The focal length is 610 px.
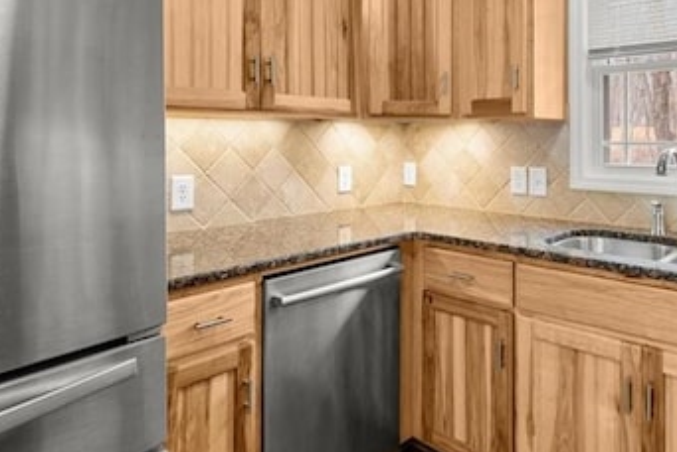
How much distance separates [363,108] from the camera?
99.8 inches

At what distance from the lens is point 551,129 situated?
2.50m

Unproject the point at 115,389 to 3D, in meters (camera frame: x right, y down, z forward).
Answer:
(-0.46, 0.34, 1.43)

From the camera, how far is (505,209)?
2.70 meters

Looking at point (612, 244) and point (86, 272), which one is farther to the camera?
point (612, 244)

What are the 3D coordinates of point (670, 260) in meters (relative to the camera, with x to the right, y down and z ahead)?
(1.18, 0.13, 2.03)

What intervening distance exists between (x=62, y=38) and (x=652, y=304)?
1.58 m

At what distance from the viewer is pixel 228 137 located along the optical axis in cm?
247

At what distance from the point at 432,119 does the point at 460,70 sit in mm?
243

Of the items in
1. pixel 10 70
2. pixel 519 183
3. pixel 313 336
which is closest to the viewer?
pixel 10 70

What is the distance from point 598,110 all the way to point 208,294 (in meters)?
1.68

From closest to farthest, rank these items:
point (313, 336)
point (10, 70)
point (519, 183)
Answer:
point (10, 70)
point (313, 336)
point (519, 183)

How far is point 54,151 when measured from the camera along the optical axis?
1.23 meters

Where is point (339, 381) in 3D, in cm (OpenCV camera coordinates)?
(2, 52, 217)

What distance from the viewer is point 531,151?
2.58 meters

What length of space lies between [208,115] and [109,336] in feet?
3.30

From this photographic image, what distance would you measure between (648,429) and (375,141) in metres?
1.80

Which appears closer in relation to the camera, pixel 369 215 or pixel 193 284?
pixel 193 284

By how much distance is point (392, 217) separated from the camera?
2.72 meters

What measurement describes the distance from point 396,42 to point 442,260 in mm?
958

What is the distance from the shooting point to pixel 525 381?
2.04 meters

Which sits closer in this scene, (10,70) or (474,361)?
(10,70)

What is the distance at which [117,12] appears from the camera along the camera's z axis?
131cm
